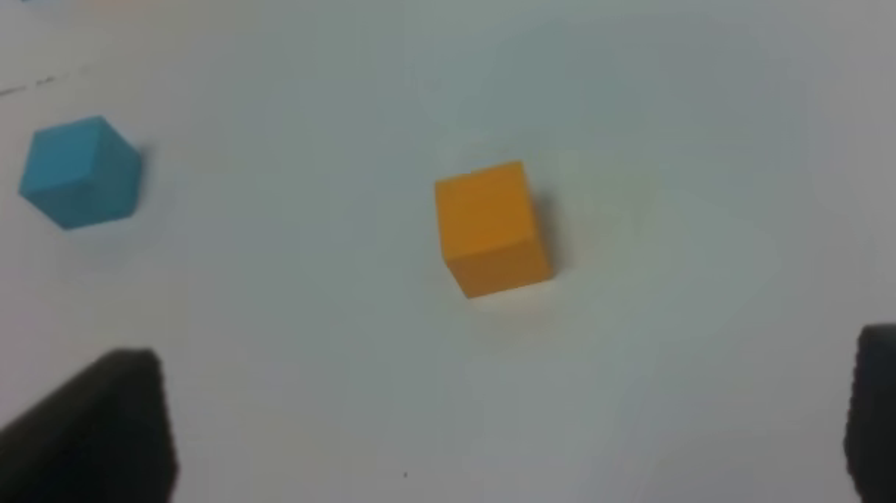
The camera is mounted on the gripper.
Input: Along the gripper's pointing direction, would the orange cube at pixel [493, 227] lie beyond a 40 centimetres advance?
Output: No.
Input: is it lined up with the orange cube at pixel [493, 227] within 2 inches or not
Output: No.
